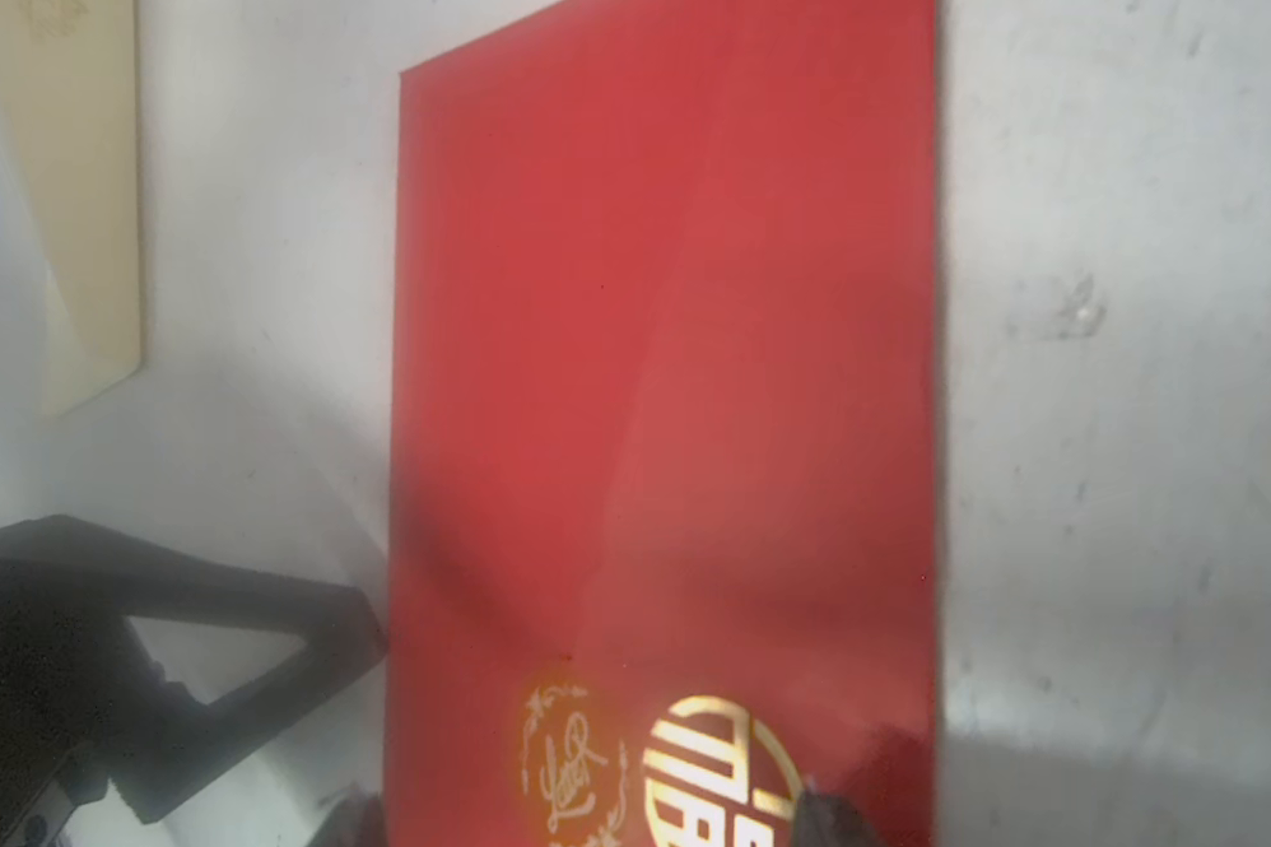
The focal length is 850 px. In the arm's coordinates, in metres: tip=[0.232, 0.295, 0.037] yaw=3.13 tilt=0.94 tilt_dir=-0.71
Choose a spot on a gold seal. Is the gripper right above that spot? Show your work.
Gold seal: at (713, 817)
Going straight down, the gripper lands at: (688, 765)
Offset right in the picture ≈ 0.003 m
Offset up in the picture ≈ -0.005 m
Picture right, in the arm's axes = (cos(yaw), sin(yaw)) = (cos(3.13), sin(3.13)) = (-1.000, 0.012)
Picture up, in the arm's axes = (-sin(yaw), cos(yaw)) = (-0.012, -1.000)
Move = offset right * picture right + offset up * picture up = 0.003 * (-1.000, 0.012) + (-0.005) * (-0.012, -1.000) = (-0.003, 0.005) m
Goal = tip + move = (0.232, 0.295) + (-0.003, 0.005) = (0.229, 0.300) m
Distance to move = sqrt((-0.003)^2 + 0.005^2) = 0.006 m
Lined up (within 0.02 m)? 0.006 < 0.02, so yes
